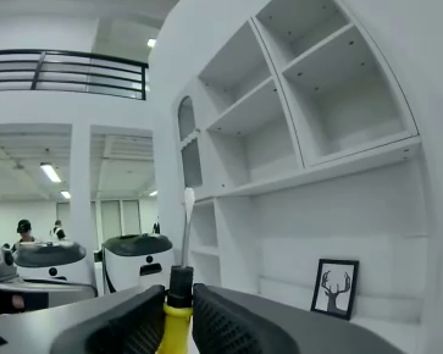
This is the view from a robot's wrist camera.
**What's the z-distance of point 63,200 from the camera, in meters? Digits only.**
3.599

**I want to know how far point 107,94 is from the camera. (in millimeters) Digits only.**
2105

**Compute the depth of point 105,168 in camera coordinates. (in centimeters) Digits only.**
332.9

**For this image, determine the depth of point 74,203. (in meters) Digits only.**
1.513

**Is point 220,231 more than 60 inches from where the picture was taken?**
No

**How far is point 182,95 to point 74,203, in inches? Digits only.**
61.4

